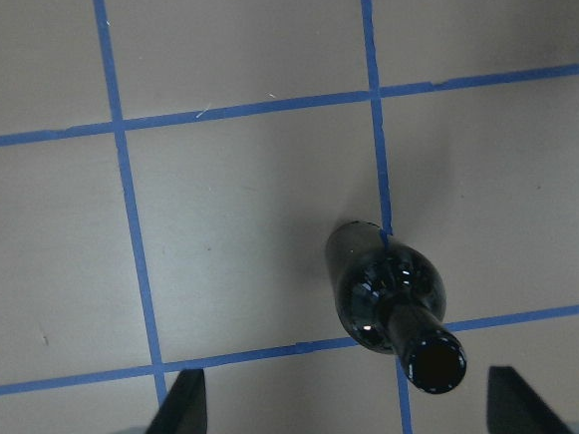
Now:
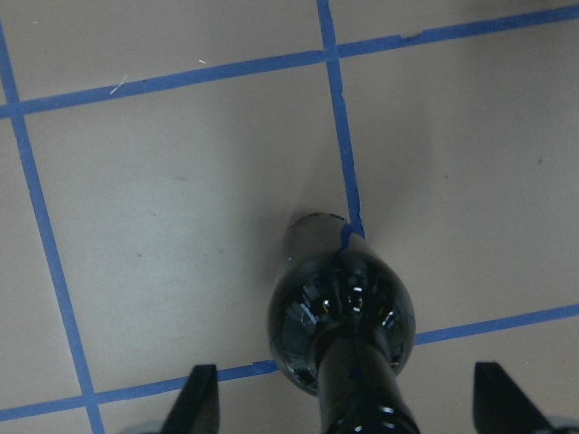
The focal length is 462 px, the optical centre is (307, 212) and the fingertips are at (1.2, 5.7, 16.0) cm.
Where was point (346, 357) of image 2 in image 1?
[406, 313]
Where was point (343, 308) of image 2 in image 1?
[396, 285]
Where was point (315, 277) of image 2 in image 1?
[373, 264]
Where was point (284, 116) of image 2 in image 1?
[334, 142]
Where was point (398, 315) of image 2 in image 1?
[435, 294]
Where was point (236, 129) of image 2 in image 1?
[295, 150]
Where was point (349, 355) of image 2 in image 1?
[407, 312]
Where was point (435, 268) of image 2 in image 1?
[454, 269]
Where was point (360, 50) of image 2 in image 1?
[398, 92]
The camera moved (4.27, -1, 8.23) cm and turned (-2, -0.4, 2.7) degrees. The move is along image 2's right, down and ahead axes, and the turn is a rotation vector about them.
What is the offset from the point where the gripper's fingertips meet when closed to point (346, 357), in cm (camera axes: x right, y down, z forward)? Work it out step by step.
Match in image 1: (406, 313)
Lens distortion: small
With the camera's turn undone = (406, 313) rotated by (2, 0.4, -2.7) degrees = (413, 292)
Parallax in x = 413 − 346 = 67 px
Pixels from centre = 413 − 307 = 106 px
Depth = (focal length × move right − pixels from centre × move ahead) / parallax = (462 × 4.27 − 106 × 8.23) / 67 = (1972.74 − 872.38) / 67 = 1100.36 / 67 = 16.4 cm
Right of the camera = (x − centre x) × depth / focal length = (346 − 307) × 16.4 / 462 = 1.4 cm
Down from the camera = (y − centre y) × depth / focal length = (357 − 212) × 16.4 / 462 = 5.1 cm
Offset = (right, down, depth) − fingertips = (1.4, 5.1, 16.4) − (1.2, 5.7, 16.0) = (0.2, -0.6, 0.4) cm
Between the fingers? yes
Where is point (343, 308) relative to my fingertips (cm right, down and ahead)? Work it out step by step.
Match in image 1: (396, 285)
Lens distortion: small
With the camera's turn undone = (396, 285) rotated by (2, 0.4, -2.7) degrees = (402, 264)
Parallax in x = 402 − 343 = 59 px
Pixels from centre = 402 − 307 = 95 px
Depth = (focal length × move right − pixels from centre × move ahead) / parallax = (462 × 4.27 − 95 × 8.23) / 59 = (1972.74 − 781.85) / 59 = 1190.89 / 59 = 20.2 cm
Right of the camera = (x − centre x) × depth / focal length = (343 − 307) × 20.2 / 462 = 1.6 cm
Down from the camera = (y − centre y) × depth / focal length = (308 − 212) × 20.2 / 462 = 4.2 cm
Offset = (right, down, depth) − fingertips = (1.6, 4.2, 20.2) − (1.2, 5.7, 16.0) = (0.4, -1.5, 4.2) cm
Between the fingers? no
